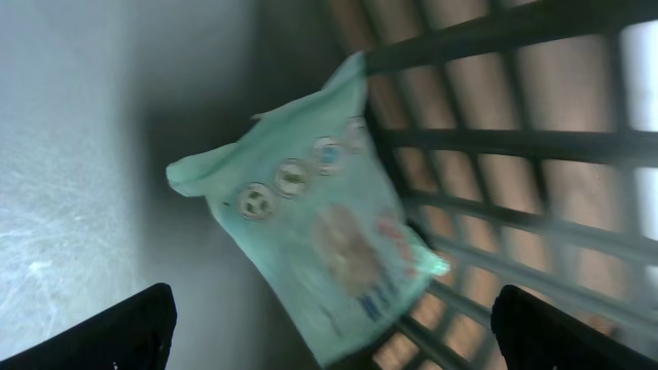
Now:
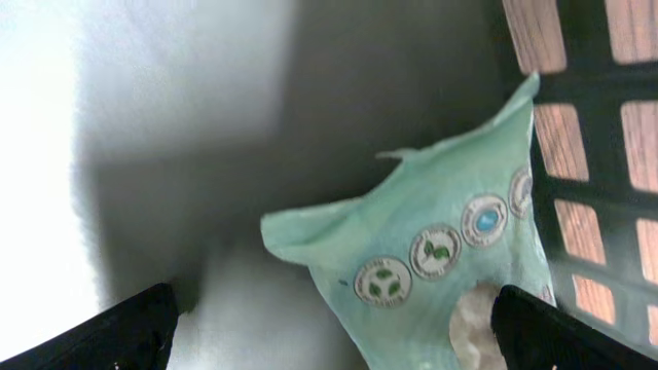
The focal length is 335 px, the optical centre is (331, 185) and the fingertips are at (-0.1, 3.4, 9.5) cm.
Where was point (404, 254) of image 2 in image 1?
[268, 181]
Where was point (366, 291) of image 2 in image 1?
[244, 209]
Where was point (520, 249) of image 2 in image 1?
[361, 176]
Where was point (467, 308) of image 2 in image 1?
[325, 221]
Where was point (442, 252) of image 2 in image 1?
[297, 178]
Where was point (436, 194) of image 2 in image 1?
[289, 139]
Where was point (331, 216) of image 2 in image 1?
[216, 158]
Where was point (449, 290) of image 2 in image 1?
[307, 205]
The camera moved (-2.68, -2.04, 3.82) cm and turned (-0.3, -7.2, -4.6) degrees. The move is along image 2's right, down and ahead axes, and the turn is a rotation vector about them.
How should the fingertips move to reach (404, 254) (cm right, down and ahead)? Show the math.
In image 1: (268, 181)
Lens distortion: small
Without the rotation = (268, 181) rotated by (0.3, 7.2, 4.6) degrees = (311, 176)
Parallax in x = 311 − 404 = -93 px
Pixels from centre = 311 − 331 = -20 px
Depth = (focal length × move right − pixels from centre × move ahead) / parallax = (335 × (-2.68) − (-20) × 3.82) / (-93) = (-897.8 − (-76.4)) / (-93) = -821.4 / (-93) = 8.8 cm
Right of the camera = (x − centre x) × depth / focal length = (404 − 331) × 8.8 / 335 = 1.9 cm
Down from the camera = (y − centre y) × depth / focal length = (254 − 185) × 8.8 / 335 = 1.8 cm
From the fingertips = (right, down, depth) − fingertips = (1.9, 1.8, 8.8) − (-0.1, 3.4, 9.5) = (2.0, -1.6, -0.7) cm
Between the fingers? maybe
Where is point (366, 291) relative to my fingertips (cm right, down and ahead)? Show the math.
In image 1: (244, 209)
Lens distortion: small
Without the rotation = (244, 209) rotated by (0.3, 7.2, 4.6) degrees = (286, 201)
Parallax in y = 201 − 291 = -90 px
Pixels from centre = 201 − 185 = 16 px
Depth = (focal length × move down − pixels from centre × move ahead) / parallax = (335 × (-2.04) − 16 × 3.82) / (-90) = (-683.4 − 61.12) / (-90) = -744.52 / (-90) = 8.3 cm
Right of the camera = (x − centre x) × depth / focal length = (366 − 331) × 8.3 / 335 = 0.9 cm
Down from the camera = (y − centre y) × depth / focal length = (291 − 185) × 8.3 / 335 = 2.6 cm
From the fingertips = (right, down, depth) − fingertips = (0.9, 2.6, 8.3) − (-0.1, 3.4, 9.5) = (1.0, -0.8, -1.2) cm
Between the fingers? maybe
